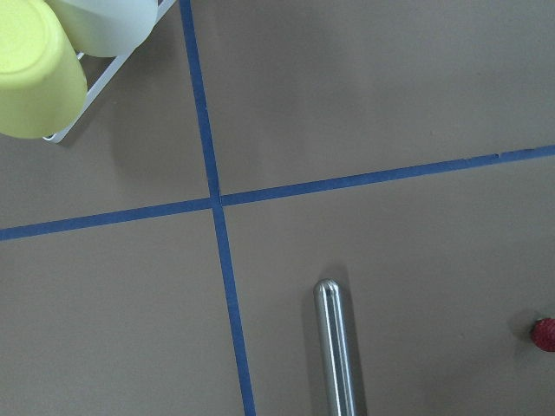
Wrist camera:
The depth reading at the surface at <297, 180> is 14.4 inches.
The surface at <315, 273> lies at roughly 14.5 inches from the camera.
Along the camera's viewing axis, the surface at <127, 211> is 14.0 inches out.
